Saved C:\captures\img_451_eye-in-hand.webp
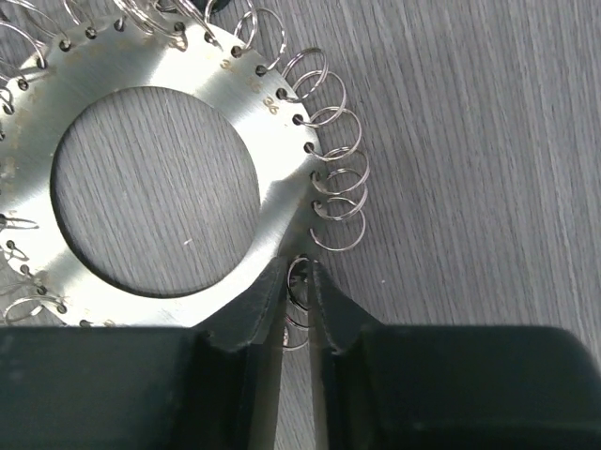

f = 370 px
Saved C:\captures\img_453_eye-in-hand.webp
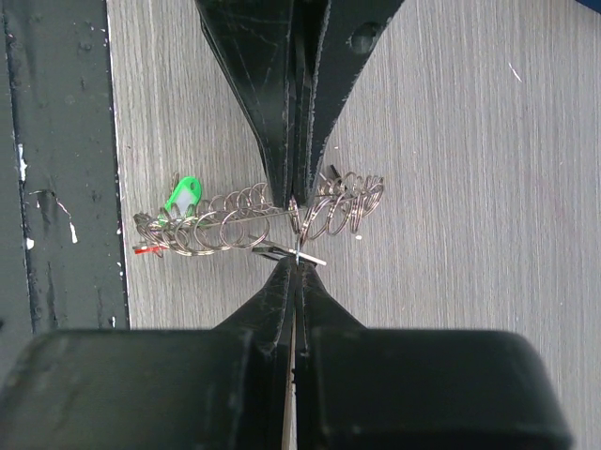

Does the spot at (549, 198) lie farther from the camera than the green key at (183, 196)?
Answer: Yep
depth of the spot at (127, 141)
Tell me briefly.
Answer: Roughly 10.4 in.
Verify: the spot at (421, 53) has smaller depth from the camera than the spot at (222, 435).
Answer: Nope
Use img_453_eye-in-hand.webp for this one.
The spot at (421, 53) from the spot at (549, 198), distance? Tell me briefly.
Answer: Close to 8.2 in.
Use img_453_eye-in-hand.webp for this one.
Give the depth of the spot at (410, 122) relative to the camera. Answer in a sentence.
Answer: Its depth is about 13.1 in.
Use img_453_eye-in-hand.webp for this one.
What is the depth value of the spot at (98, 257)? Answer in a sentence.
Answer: It's 10.3 in away.
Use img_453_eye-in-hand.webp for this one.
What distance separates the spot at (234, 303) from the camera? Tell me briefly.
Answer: Roughly 11.5 in from the viewpoint.
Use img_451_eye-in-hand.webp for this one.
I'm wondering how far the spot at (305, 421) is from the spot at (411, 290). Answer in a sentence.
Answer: They're about 3.1 in apart.
